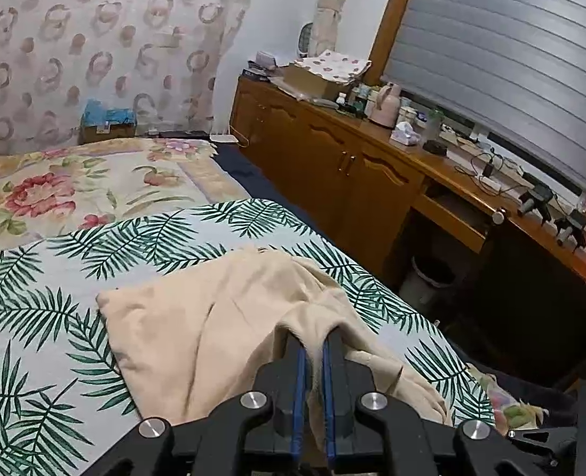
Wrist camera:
Query: In this picture, how far from the camera is the floral bedspread seen at x=55, y=191? Round it. Don't use digits.
Result: Thirty-four inches
Query: Depth-wise, the grey blind seen at x=509, y=57 or the beige garment seen at x=215, y=324: which comes first?
Result: The beige garment
Query: Figure out whether pixel x=531, y=163 or pixel x=510, y=253 is nearer the camera.
Result: Pixel x=510, y=253
Query: Depth reading at the patterned curtain seen at x=82, y=31? Round it. Don't use digits.
Result: Fifty inches
Query: From the camera's point of view, is pixel x=237, y=342 or the wooden cabinet seen at x=350, y=164 farther away?
Result: The wooden cabinet seen at x=350, y=164
Query: Say which is more distant from the camera: pixel x=50, y=322 or pixel x=450, y=265.
Result: Pixel x=450, y=265
